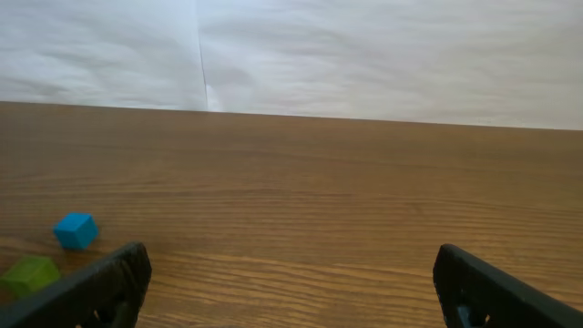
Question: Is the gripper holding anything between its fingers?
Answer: No, it's empty.

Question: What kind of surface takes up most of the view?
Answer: It is a brown surface with a wood-grain look.

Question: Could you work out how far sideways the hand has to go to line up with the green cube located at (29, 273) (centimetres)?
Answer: 23.1 centimetres left

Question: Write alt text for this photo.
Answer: Two dark gripper fingers over a brown wood-grain surface, with a blue cube and a green cube at the left and a white sheet behind.

